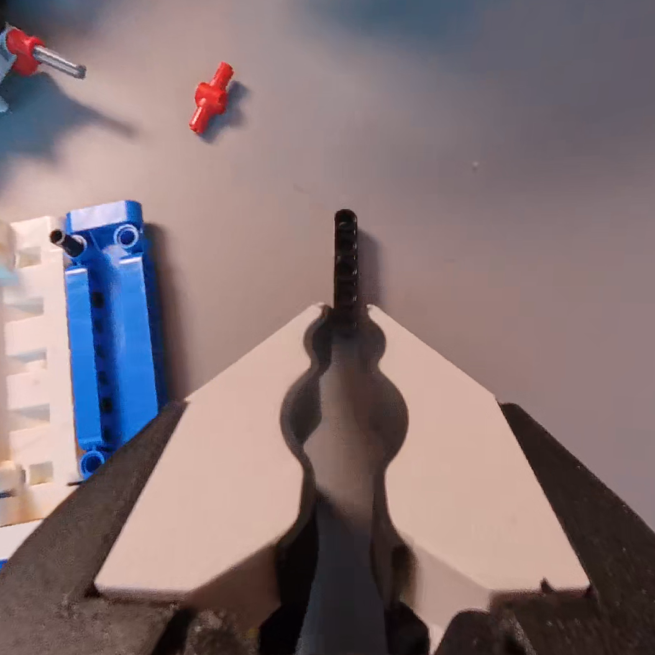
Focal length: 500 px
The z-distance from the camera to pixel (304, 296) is 159 mm.
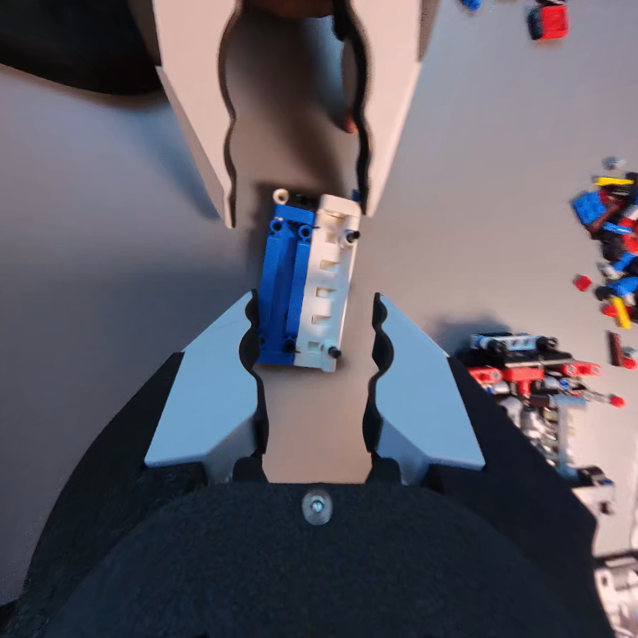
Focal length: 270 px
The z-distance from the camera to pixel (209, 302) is 155 mm.
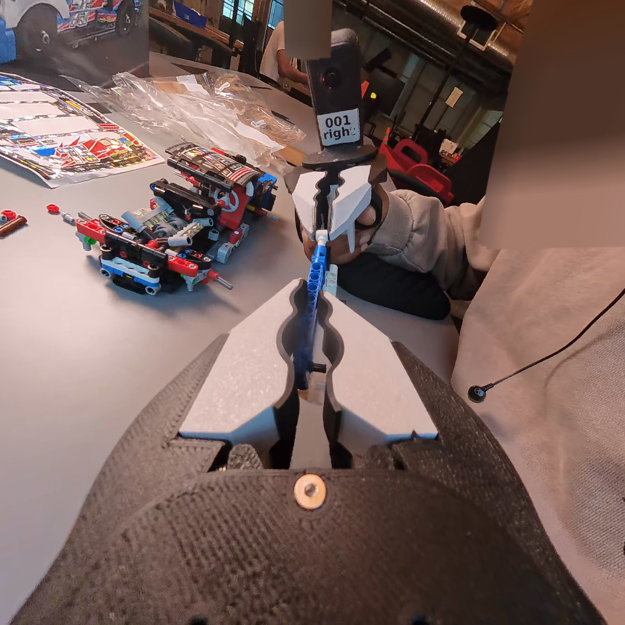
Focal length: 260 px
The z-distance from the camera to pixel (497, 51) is 4460 mm.
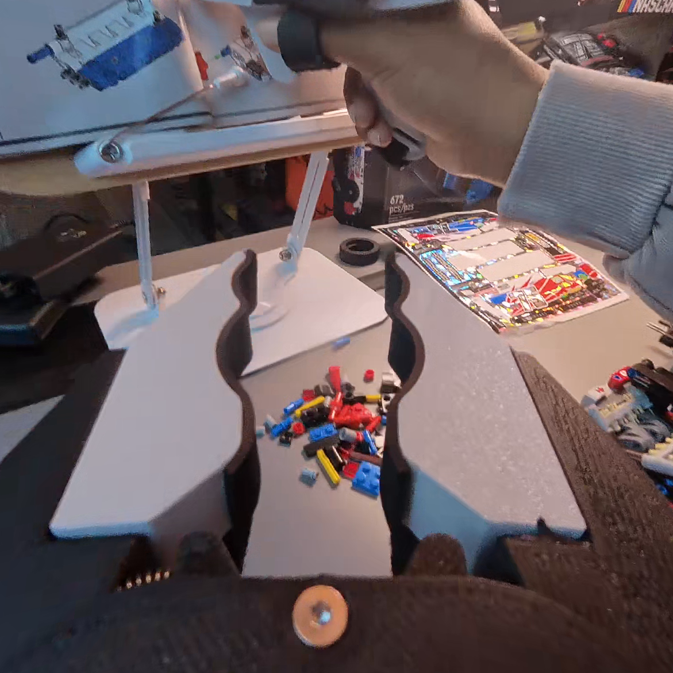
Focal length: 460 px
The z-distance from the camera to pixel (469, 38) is 190 mm.
